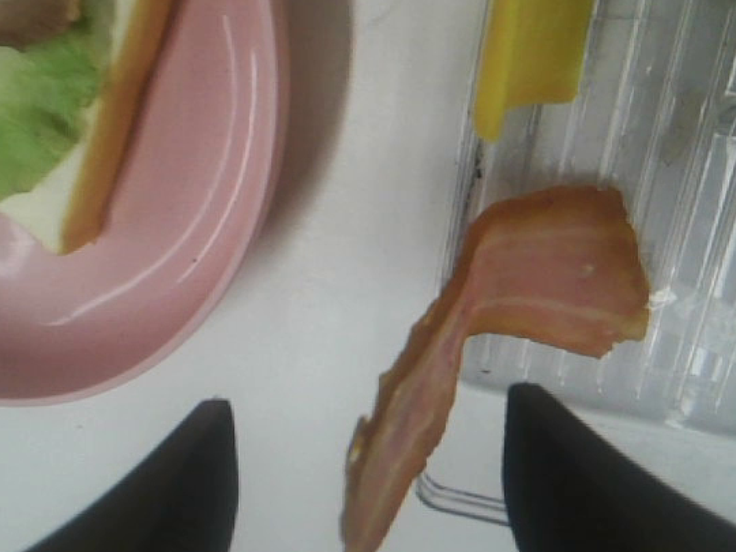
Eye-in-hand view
- Range to the point at column 430, row 385 (meters)?
- Approx. 0.138 m
- Compute the depth of the point at column 349, row 160 in camera coordinates. (Unit: meters)
- Approx. 0.204 m
- Distance of the point at column 59, row 258 from the lens (meters)?
- Approx. 0.227 m
